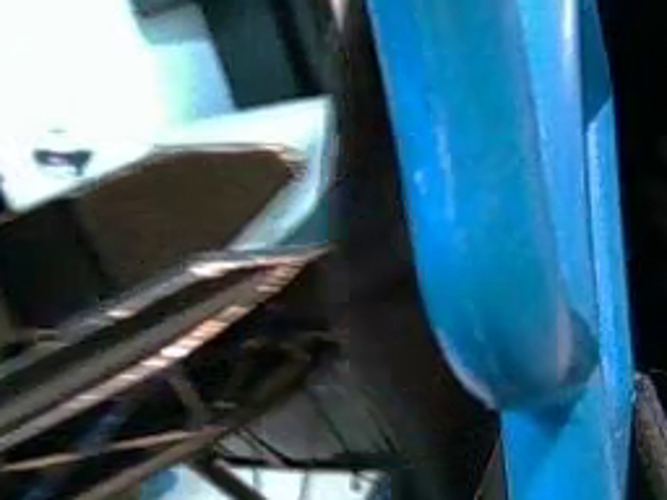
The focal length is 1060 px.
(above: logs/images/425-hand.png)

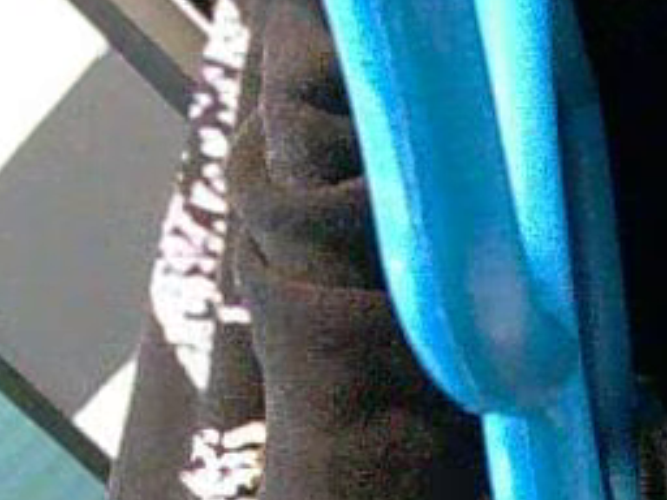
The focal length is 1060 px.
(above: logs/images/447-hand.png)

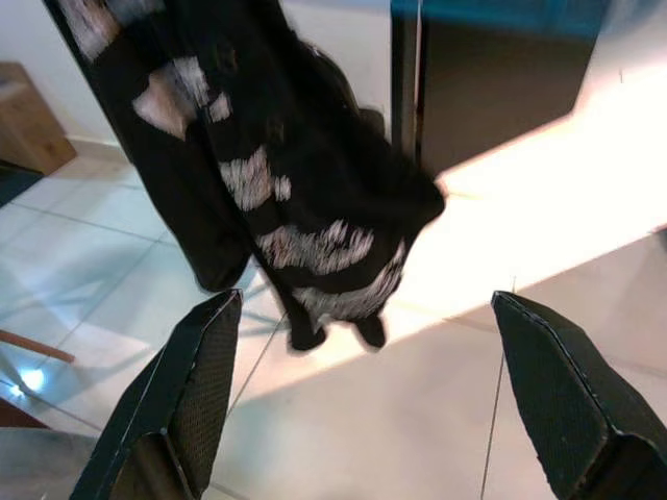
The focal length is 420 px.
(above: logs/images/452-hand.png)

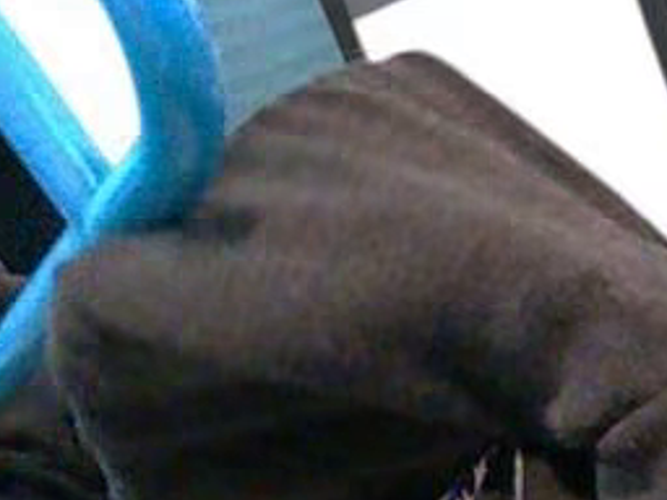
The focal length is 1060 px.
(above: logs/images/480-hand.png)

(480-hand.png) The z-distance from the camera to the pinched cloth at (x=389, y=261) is 8.9 centimeters.
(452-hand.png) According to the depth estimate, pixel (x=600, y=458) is 6.8 centimeters from the camera.
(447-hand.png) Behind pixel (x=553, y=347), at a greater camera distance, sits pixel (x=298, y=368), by 3.7 centimeters.
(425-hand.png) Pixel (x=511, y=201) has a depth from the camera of 5.8 centimeters.
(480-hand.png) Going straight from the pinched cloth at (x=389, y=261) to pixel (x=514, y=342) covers 1.4 centimeters.
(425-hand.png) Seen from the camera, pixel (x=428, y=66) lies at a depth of 5.7 centimeters.
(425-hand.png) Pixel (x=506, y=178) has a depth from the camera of 5.8 centimeters.
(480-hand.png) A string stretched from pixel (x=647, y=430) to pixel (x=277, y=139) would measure 4.8 centimeters.
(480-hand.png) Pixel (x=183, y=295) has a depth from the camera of 9.6 centimeters.
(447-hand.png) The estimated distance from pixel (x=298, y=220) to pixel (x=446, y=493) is 2.8 centimeters.
